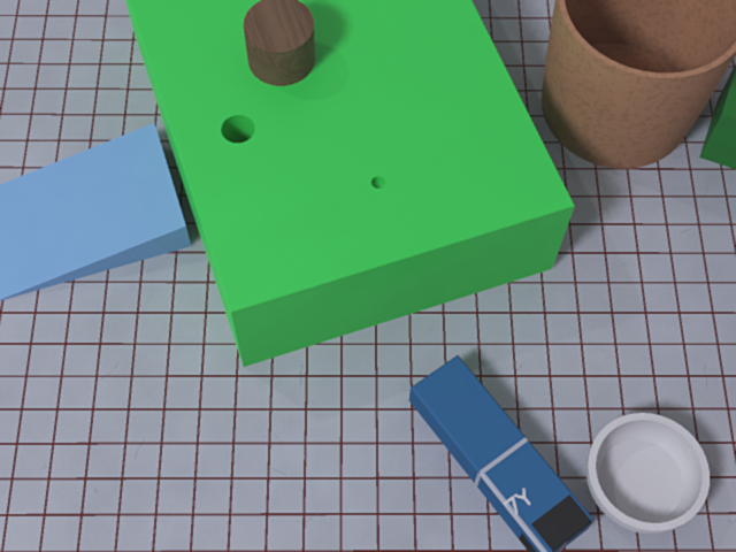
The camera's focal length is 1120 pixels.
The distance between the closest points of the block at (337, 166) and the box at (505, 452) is 3 centimetres.
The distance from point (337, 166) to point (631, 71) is 14 centimetres.
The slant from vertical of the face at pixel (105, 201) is 78 degrees.
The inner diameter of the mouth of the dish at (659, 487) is 5 centimetres.
